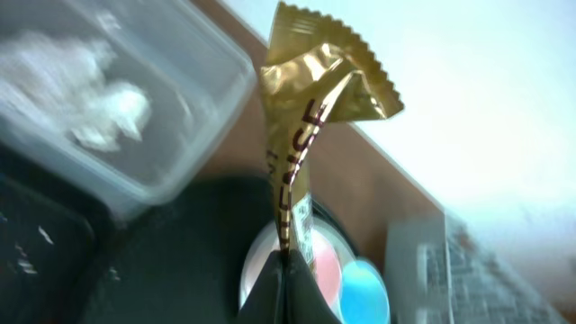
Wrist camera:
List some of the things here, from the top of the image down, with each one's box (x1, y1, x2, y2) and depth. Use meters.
1. clear plastic container: [0, 0, 256, 220], 0.357 m
2. white plastic bag: [0, 32, 151, 151], 0.238 m
3. black tray: [0, 147, 112, 324], 0.237 m
4. pink round object: [243, 230, 341, 306], 0.278 m
5. blue round object: [340, 261, 390, 324], 0.300 m

